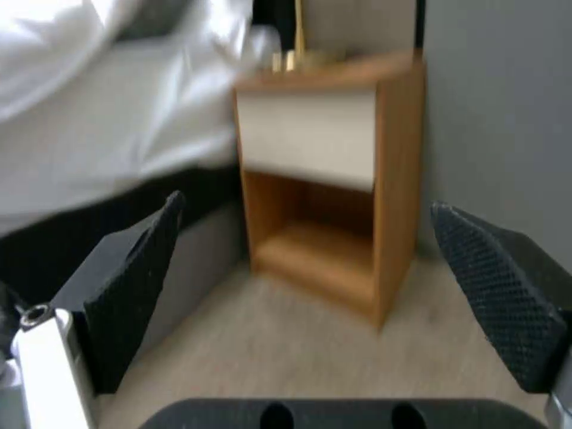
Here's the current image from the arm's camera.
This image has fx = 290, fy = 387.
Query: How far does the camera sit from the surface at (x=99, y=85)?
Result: About 52 centimetres.
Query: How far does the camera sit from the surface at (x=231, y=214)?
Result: About 83 centimetres.
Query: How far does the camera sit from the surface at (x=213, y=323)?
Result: About 67 centimetres.
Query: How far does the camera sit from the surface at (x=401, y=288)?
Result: About 69 centimetres.
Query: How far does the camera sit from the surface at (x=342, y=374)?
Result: About 53 centimetres.
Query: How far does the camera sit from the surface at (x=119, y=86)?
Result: About 55 centimetres.
